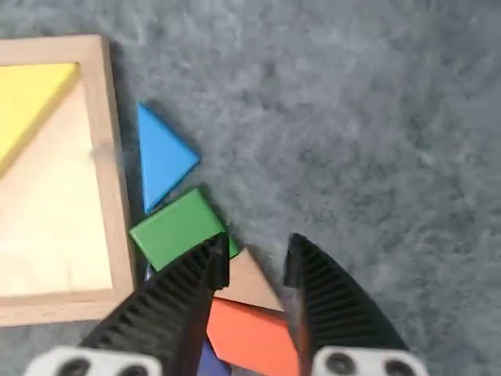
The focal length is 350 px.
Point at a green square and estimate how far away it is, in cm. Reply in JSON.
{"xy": [176, 227], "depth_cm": 15.3}
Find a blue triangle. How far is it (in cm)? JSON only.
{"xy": [163, 157], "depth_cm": 14.9}
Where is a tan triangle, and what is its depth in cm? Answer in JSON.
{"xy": [249, 277], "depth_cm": 15.8}
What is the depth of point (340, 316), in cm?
8.8
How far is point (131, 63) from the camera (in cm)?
14.9
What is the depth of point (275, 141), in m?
0.157
